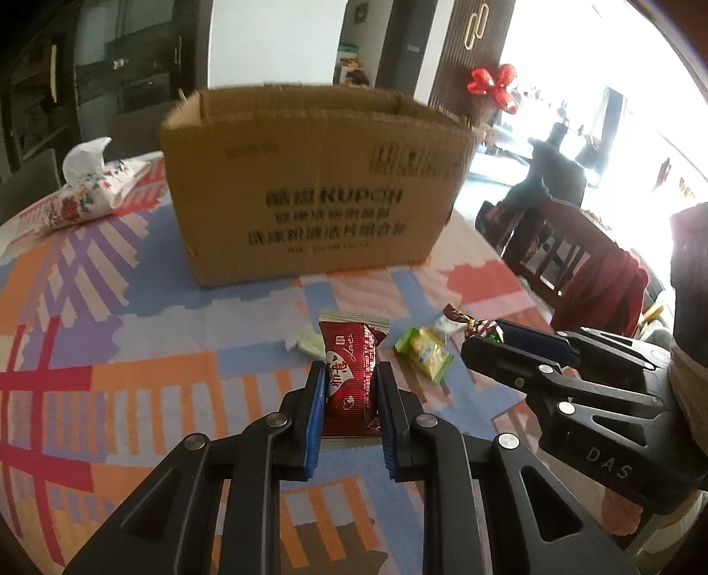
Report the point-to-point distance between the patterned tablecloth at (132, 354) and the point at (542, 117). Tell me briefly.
Roughly 380.1 centimeters.
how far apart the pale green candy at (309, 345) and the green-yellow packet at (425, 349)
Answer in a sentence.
The distance is about 8.6 centimeters.
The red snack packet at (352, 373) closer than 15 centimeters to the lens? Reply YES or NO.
YES
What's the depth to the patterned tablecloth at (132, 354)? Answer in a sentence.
Its depth is about 16.6 centimeters.
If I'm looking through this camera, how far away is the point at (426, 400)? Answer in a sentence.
The camera is 18.7 centimeters from the point at (426, 400).
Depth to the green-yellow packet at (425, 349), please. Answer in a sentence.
It's roughly 20.0 centimeters from the lens.
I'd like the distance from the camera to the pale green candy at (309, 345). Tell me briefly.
Roughly 19.2 centimeters from the viewpoint.
